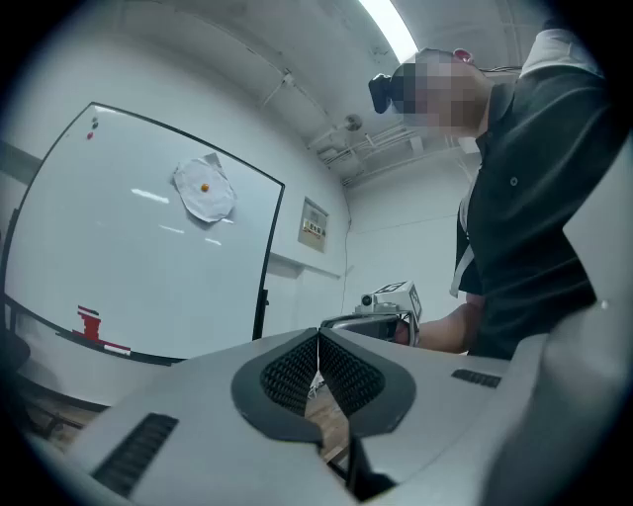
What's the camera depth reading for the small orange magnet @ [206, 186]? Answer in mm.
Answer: 508 millimeters
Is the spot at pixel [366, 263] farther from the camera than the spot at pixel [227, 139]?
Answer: yep
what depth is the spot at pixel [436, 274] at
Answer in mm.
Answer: 1341 millimeters
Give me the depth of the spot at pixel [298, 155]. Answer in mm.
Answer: 1637 millimeters
